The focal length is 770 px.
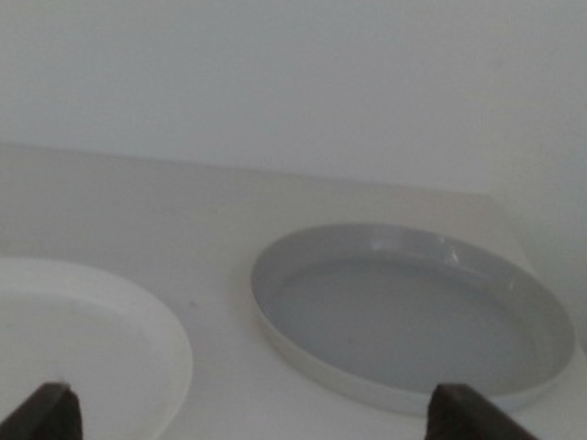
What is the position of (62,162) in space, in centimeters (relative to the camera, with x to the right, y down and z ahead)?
(-18.6, -4.7, 60.6)

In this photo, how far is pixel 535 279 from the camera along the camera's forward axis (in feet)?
1.679

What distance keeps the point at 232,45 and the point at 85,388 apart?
1.071 feet

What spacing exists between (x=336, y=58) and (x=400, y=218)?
13.6 centimetres

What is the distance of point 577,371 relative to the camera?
46.2 cm

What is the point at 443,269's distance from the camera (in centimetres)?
54.5

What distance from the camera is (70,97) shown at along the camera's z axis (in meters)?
0.623

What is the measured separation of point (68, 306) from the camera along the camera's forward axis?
1.415ft

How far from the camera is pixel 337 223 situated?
591 millimetres

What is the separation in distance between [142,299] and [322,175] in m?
0.268

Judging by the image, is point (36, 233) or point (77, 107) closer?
point (36, 233)

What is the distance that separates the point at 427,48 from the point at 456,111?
59 millimetres

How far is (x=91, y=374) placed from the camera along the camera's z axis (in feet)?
1.262

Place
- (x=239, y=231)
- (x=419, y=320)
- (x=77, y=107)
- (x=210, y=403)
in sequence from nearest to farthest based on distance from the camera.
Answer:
1. (x=210, y=403)
2. (x=419, y=320)
3. (x=239, y=231)
4. (x=77, y=107)

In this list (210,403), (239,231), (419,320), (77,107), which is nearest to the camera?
(210,403)

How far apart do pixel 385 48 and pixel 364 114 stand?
2.19 inches

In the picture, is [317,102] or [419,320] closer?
[419,320]

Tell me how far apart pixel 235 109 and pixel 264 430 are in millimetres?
324

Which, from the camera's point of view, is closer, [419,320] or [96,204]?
[419,320]

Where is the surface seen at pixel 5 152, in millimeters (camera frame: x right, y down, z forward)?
(-232, -55, 606)

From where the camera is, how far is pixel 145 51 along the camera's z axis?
0.608 m

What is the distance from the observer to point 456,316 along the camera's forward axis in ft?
1.639

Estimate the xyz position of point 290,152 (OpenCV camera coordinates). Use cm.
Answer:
(-0.3, -5.7, 65.2)
